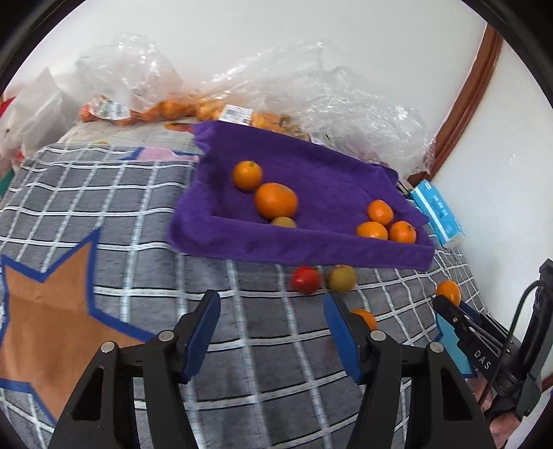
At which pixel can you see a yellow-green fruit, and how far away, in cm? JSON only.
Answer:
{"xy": [343, 279], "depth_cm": 17.6}

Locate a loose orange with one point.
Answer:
[364,314]

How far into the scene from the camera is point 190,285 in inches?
5.66

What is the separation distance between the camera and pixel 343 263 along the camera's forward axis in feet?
0.668

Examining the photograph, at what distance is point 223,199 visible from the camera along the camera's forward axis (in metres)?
0.204

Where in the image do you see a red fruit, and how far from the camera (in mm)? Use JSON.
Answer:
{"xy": [306, 279], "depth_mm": 164}

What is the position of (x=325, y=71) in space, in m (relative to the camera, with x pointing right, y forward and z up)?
(0.115, 0.346, 0.369)

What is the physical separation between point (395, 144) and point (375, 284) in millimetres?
312

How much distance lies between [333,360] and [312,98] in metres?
0.427

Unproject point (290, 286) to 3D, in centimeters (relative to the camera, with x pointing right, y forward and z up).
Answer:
(1.5, 17.5, -3.9)

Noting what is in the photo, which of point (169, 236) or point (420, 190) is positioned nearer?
point (169, 236)

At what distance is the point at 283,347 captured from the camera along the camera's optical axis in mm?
137

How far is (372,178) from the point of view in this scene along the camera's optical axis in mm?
364

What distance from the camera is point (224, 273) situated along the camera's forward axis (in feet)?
0.520

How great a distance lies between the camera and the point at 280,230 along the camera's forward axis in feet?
0.527

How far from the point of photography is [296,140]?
0.309 m

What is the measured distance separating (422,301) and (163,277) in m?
0.294

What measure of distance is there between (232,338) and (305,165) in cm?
28.1

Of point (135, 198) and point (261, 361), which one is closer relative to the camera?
point (261, 361)

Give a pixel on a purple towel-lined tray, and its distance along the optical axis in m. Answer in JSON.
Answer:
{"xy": [310, 249], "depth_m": 0.179}

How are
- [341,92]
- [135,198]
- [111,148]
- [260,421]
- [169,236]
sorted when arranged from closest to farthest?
[260,421]
[169,236]
[135,198]
[111,148]
[341,92]
